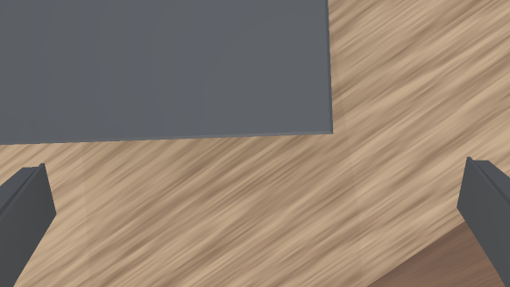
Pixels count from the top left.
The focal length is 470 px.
the box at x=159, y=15 left/right of gripper = Left.
the surface at x=80, y=156 left/right of gripper = Left.
end effector to the box axial = 2.8 cm.
sideways offset of the surface at x=232, y=283 from fingertips = Left 0.9 cm.
the surface at x=80, y=156 forward distance from tips along the tool axis = 5.6 cm.
